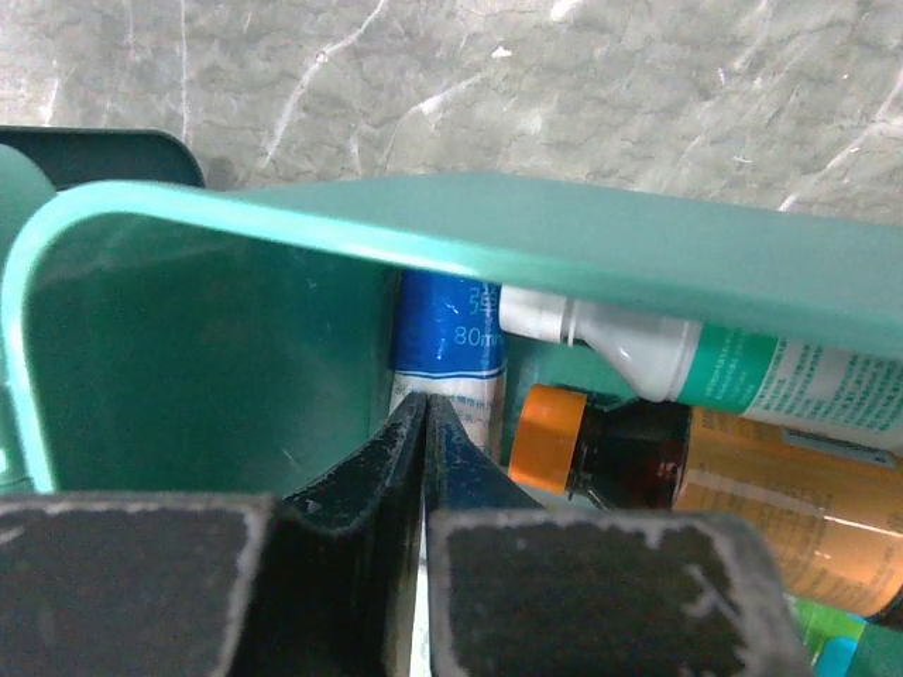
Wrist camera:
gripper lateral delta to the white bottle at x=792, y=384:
right 6.9 cm
